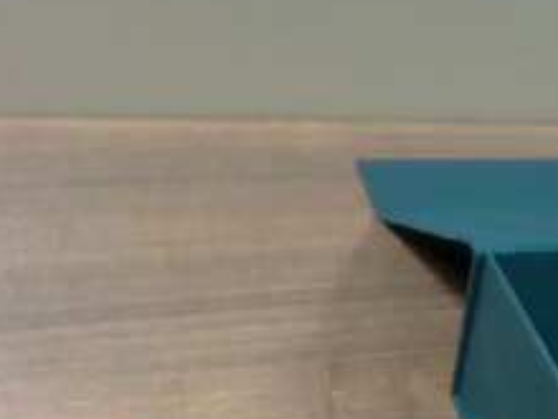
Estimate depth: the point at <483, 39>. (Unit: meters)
0.615 meters from the camera.
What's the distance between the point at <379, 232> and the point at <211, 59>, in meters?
They're about 0.199 meters apart.
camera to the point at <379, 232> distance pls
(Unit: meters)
0.491 meters or so.
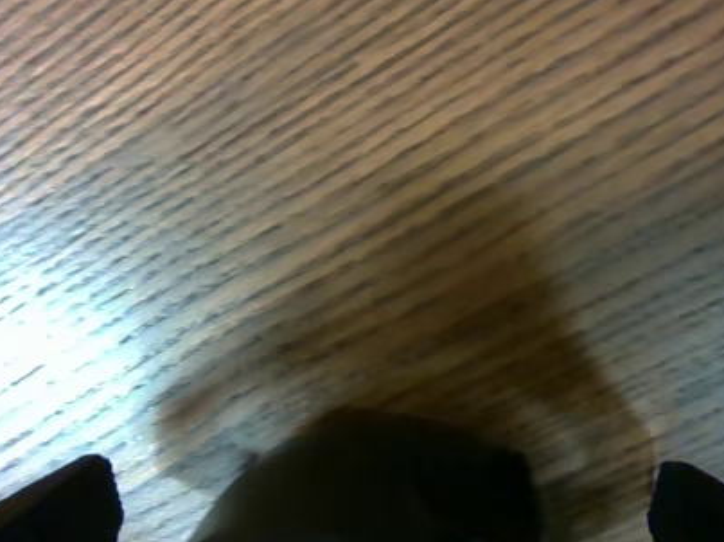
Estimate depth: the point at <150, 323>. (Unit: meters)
0.103 meters from the camera.
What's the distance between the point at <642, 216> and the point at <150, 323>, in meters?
They're about 0.084 meters apart.
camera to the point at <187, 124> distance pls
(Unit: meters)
0.096 meters or so.
